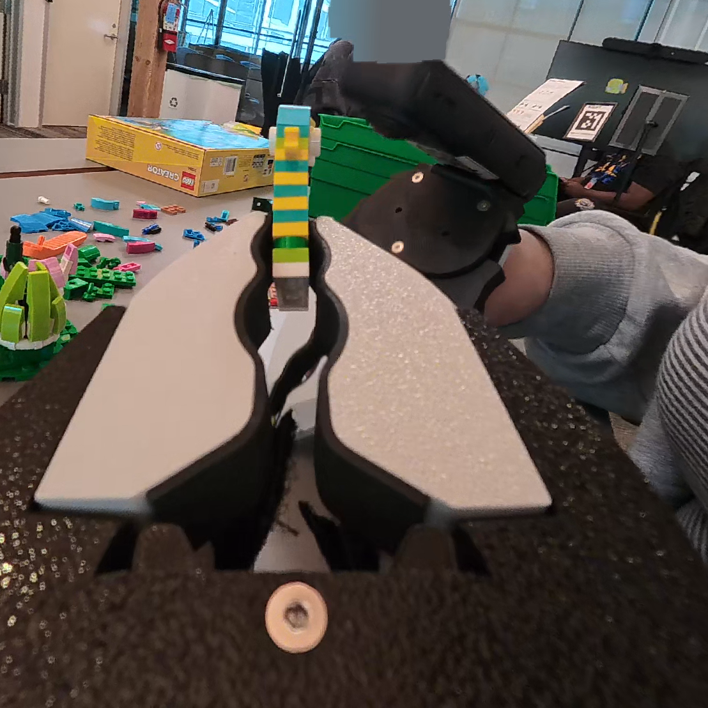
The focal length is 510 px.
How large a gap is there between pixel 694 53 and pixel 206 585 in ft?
20.753

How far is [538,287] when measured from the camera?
0.281m

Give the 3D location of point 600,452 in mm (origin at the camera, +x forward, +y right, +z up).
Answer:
(79, 33, -12)

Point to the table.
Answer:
(52,185)

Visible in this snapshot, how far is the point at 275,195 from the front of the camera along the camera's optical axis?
0.362 feet

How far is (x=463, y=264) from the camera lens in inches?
8.78

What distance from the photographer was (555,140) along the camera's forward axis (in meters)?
4.141

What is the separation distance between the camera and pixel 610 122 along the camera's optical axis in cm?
345.2

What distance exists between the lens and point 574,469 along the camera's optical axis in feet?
0.249

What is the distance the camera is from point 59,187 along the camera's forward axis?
19.43 inches

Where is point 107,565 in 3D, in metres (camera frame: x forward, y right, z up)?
(0.061, -0.028, -0.023)

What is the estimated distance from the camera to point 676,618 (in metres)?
0.064

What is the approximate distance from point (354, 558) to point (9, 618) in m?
0.163
